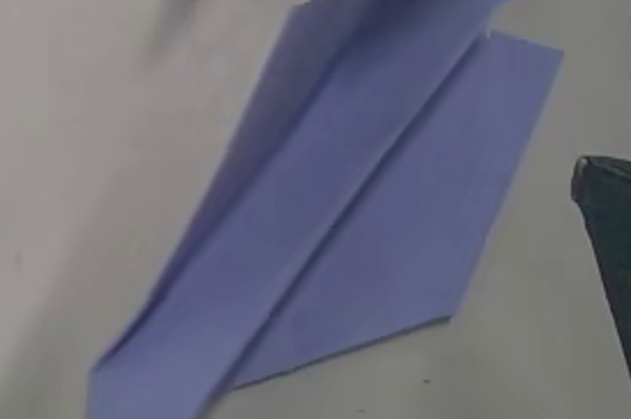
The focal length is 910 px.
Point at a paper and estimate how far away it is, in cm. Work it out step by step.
Location: (337, 233)
Endpoints: (198, 211), (409, 328)
Size in the image = √((409 - 198)² + (328 - 211)²) = 241 px
True size ≈ 4.8 cm
Depth = focal length · true size / size in the image = 910 · 4.8 / 241 = 18.1 cm
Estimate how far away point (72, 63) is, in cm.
21.5
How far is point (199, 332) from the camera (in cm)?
17.0
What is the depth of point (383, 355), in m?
0.166
